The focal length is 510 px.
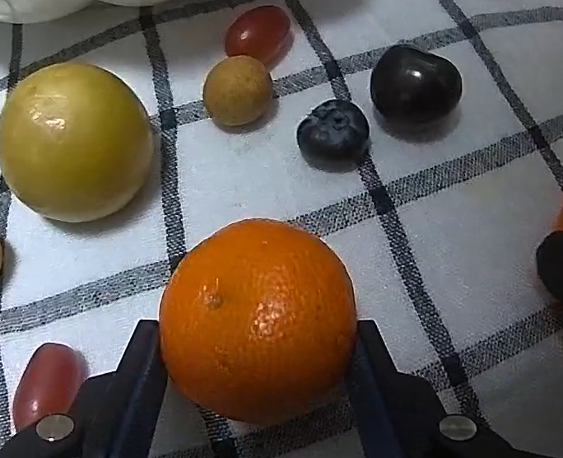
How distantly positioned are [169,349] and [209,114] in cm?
8.3

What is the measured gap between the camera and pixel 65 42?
0.192m

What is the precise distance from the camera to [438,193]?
0.151 metres

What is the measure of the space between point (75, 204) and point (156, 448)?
0.071 m

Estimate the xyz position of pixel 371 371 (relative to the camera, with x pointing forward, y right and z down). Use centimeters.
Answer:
(9.8, 1.8, 2.9)

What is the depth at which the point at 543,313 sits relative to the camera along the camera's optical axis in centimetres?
13.2

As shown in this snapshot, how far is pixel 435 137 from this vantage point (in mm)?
159

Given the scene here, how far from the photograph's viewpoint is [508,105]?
0.534 feet

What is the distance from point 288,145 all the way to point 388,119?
33 millimetres

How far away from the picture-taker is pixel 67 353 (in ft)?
0.415

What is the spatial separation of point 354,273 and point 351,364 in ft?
0.119

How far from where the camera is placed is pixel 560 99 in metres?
0.163

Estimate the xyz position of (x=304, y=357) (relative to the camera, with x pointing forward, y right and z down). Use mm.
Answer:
(101, 5, 26)

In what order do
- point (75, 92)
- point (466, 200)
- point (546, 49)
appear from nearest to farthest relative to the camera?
point (75, 92)
point (466, 200)
point (546, 49)

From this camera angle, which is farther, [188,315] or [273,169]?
[273,169]

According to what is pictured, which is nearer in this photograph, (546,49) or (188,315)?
(188,315)

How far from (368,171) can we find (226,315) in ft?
0.244

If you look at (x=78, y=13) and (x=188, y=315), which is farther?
(x=78, y=13)

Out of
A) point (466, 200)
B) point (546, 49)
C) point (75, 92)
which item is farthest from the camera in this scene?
point (546, 49)

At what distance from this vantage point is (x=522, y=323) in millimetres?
131

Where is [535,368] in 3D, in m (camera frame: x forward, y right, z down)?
(0.125, 0.071, 0.039)

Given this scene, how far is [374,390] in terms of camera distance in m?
0.095

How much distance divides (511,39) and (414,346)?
12.8 centimetres
